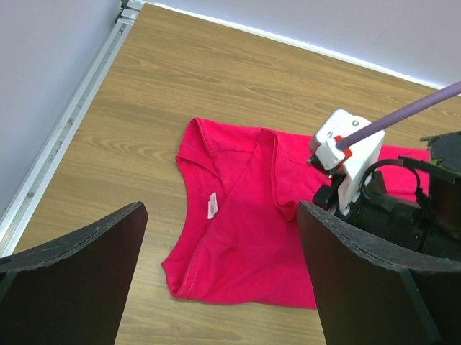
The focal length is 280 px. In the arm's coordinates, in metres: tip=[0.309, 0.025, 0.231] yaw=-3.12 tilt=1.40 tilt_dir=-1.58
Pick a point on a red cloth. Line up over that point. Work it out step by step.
Red cloth: pixel (239, 256)
Going straight down, the gripper lands at: (195, 272)
Error right in the picture ≈ 0.054 m
Error up in the picture ≈ 0.024 m
Picture right, in the arm's axes = (cos(yaw), sin(yaw)) = (cos(-3.12), sin(-3.12)) = (-1.000, -0.022)
Picture up, in the arm's axes = (-sin(yaw), cos(yaw)) = (0.022, -1.000)
Move = error right · picture right + error up · picture up = 0.054 · (-1.000, -0.022) + 0.024 · (0.022, -1.000) = (-0.053, -0.025) m
New position = tip + move = (0.309, 0.025) + (-0.053, -0.025) = (0.256, 0.000) m
Distance to move = √((-0.053)² + (-0.025)²) = 0.059 m
Lined up to begin with (within 0.02 m)? 0.059 ≥ 0.02, so no
